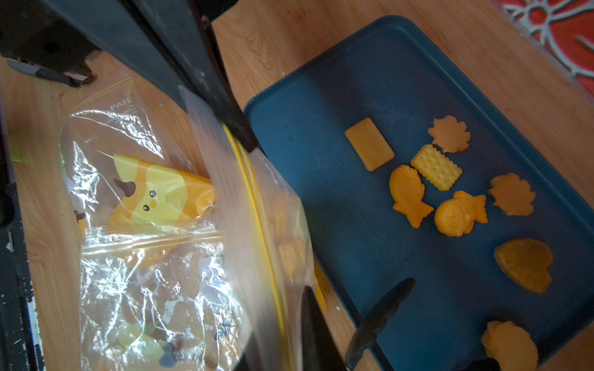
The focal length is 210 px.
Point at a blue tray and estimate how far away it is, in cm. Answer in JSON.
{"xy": [386, 78], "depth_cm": 27.7}
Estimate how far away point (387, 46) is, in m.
0.289
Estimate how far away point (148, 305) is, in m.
0.229
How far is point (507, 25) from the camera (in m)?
0.291
